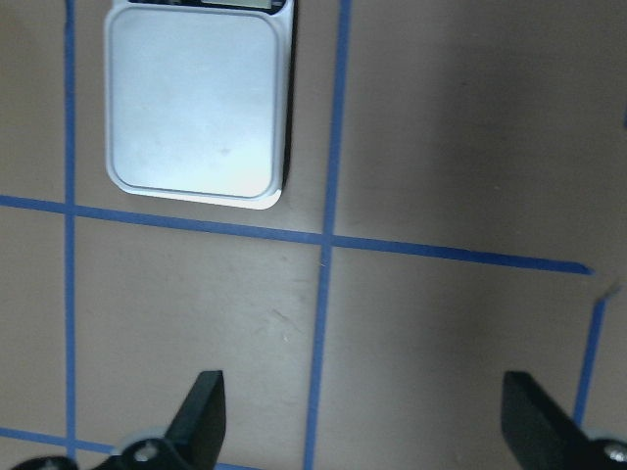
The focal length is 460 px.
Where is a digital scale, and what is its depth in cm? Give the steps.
Location: (199, 69)
Endpoints: (106, 104), (290, 104)
Span in pixels = 290 − 106 = 184 px
True span ≈ 15.2 cm
Distance = focal length × true span / span in pixels = 460 × 15.2 / 184 = 38.0 cm
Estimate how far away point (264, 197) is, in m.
0.396
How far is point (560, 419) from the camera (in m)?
0.110
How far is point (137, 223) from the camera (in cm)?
42.0
